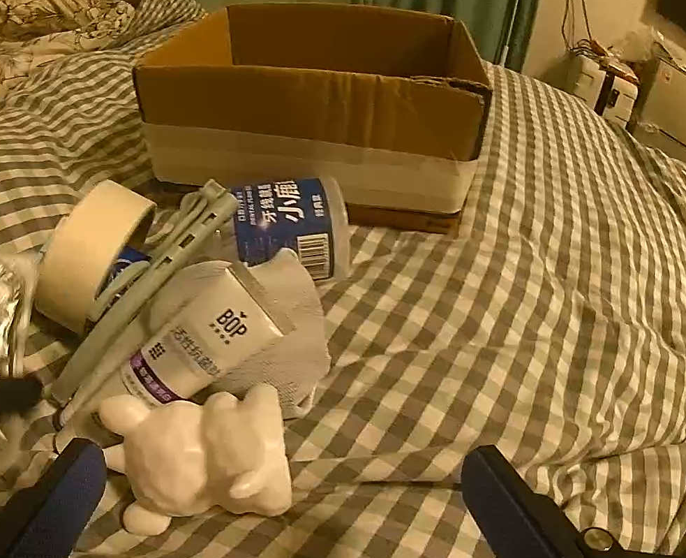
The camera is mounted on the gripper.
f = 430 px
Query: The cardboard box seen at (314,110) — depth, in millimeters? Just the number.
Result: 229
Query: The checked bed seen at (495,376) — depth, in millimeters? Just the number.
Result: 198
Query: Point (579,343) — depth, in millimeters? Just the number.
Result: 231
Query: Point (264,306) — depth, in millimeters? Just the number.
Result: 156
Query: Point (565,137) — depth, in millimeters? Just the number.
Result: 427
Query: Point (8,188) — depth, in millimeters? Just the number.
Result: 207
